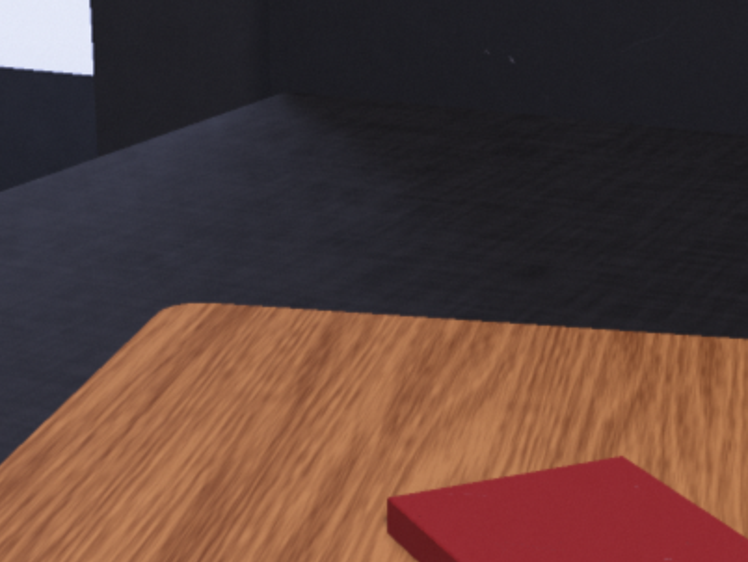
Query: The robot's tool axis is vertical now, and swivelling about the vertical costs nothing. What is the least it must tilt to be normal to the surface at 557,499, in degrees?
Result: 0 deg
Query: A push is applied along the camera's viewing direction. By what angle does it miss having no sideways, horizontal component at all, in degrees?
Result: 73 deg
